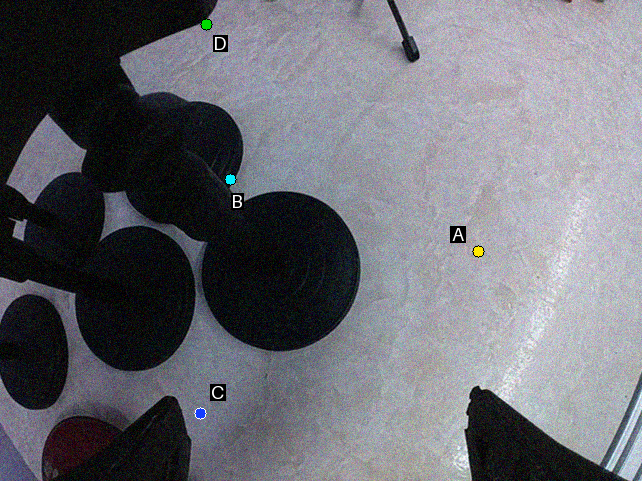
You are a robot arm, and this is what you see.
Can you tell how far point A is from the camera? Around 22.8 centimetres.
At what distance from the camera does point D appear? Around 34.0 centimetres.
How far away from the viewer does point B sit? Around 26.8 centimetres.
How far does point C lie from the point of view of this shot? Around 22.2 centimetres.
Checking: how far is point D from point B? Around 22.2 centimetres.
